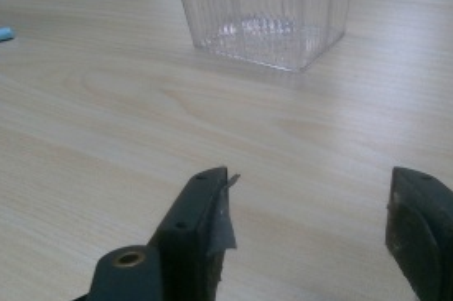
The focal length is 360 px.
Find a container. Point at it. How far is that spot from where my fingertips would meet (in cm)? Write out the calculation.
Where the fingertips would meet: at (304, 190), depth ~ 11.2 cm
Container: at (266, 17), depth ~ 22.9 cm
Forward = object depth - fingertip depth = 22.9 - 11.2 = 11.7 cm
Right of the fingertips ~ -1.5 cm
Down from the fingertips ~ -10.4 cm
Total distance = sqrt(forward**2 + right**2 + down**2) = sqrt(11.7**2 + (-1.5)**2 + (-10.4)**2) = 15.7 cm
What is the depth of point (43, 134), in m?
0.213
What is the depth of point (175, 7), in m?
0.353
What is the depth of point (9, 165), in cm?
19.4
